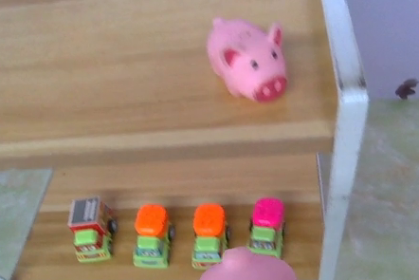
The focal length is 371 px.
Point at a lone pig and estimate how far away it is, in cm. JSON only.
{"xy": [249, 60], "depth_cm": 16.8}
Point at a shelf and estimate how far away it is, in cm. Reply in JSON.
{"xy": [127, 73], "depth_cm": 20.9}
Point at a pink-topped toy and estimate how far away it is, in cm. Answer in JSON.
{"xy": [267, 227], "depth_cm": 30.6}
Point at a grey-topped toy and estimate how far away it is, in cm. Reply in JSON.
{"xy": [90, 231], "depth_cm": 32.4}
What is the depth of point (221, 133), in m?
0.175
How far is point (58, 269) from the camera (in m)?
0.340
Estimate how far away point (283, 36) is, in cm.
21.1
